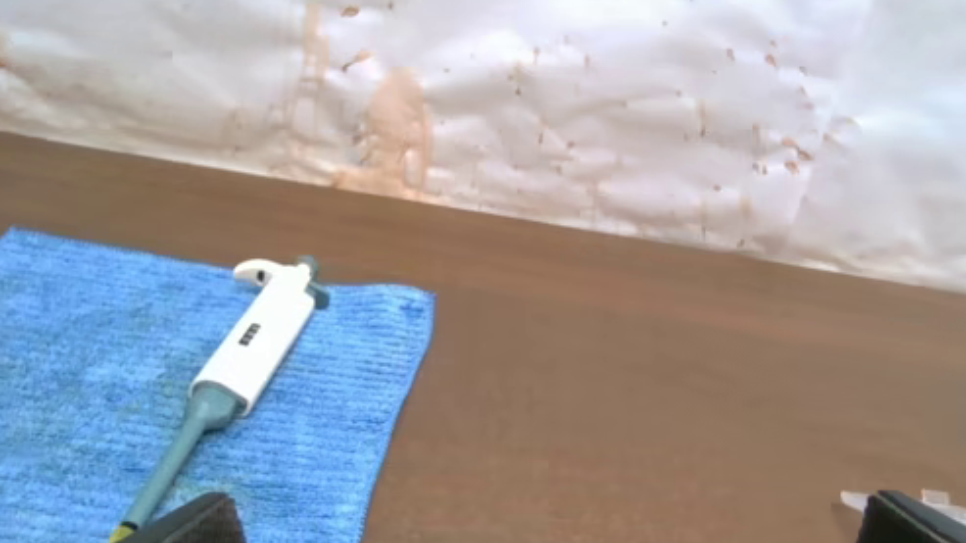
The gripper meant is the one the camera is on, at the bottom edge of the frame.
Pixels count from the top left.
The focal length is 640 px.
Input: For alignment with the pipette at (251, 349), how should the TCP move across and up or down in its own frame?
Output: 16.6 centimeters left, 10.3 centimeters down.
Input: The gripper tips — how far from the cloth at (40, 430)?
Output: 30.8 centimeters.
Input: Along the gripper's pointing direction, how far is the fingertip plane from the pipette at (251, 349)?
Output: 21.0 centimeters.
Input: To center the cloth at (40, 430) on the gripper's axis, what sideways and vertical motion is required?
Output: 24.3 centimeters left, 11.4 centimeters down.
